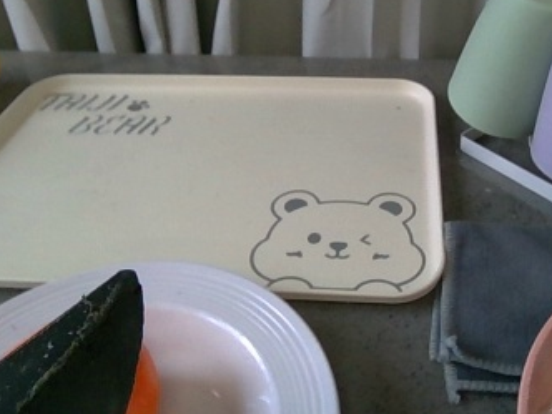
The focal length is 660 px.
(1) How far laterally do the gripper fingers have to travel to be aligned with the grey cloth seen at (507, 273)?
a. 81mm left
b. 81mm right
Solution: b. 81mm right
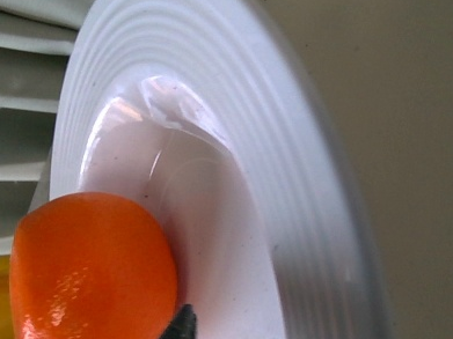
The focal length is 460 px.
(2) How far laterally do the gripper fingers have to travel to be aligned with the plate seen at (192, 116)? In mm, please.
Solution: 17mm left.
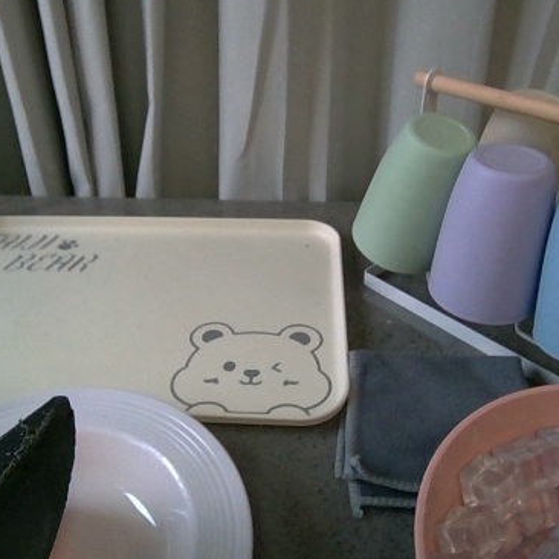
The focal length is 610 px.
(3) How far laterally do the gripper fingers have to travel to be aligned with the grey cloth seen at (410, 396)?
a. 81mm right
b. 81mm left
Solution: a. 81mm right
